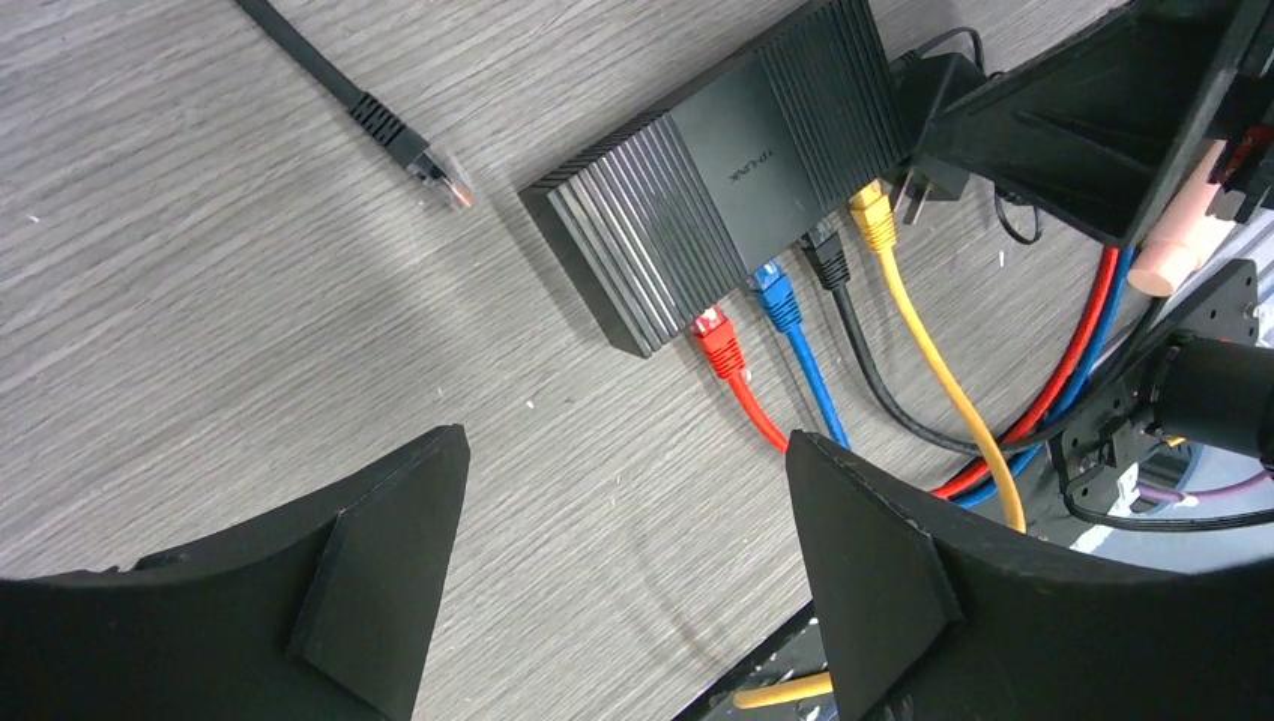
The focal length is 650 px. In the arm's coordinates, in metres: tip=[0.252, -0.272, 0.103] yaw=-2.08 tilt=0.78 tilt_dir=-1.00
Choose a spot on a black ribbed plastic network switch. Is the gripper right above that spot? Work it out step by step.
Black ribbed plastic network switch: pixel (691, 194)
Spot straight below the gripper: (517, 366)
Offset right in the image ≈ 0.054 m
Offset up in the image ≈ 0.060 m
Image right, in the arm's axes = (cos(yaw), sin(yaw)) = (cos(-2.08), sin(-2.08)) = (-0.487, -0.873)
Image up, in the arm's axes = (-sin(yaw), cos(yaw)) = (0.873, -0.487)
Move = offset right * image right + offset up * image up = 0.054 * (-0.487, -0.873) + 0.060 * (0.873, -0.487) = (0.026, -0.076) m
Target = tip + move = (0.252, -0.272) + (0.026, -0.076) = (0.278, -0.348) m
Distance to move = sqrt(0.026^2 + (-0.076)^2) = 0.080 m
Lined up (within 0.02 m)? 0.080 >= 0.02, so no
